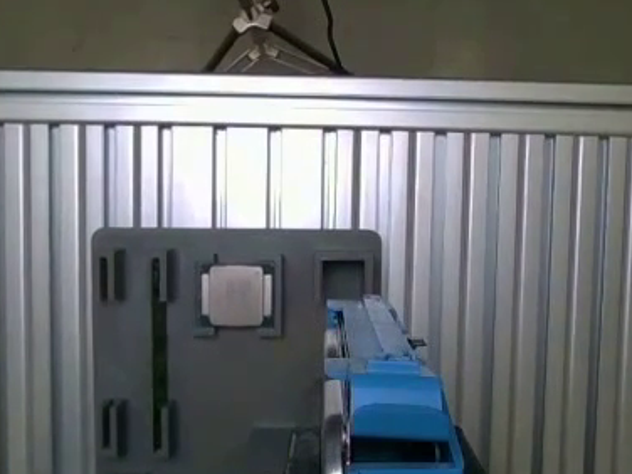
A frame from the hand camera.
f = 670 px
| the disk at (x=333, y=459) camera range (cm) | 13 |
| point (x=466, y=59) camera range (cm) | 125 |
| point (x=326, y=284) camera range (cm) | 47 |
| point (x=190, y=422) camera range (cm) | 48 |
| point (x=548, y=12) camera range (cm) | 125 |
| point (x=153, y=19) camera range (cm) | 129 |
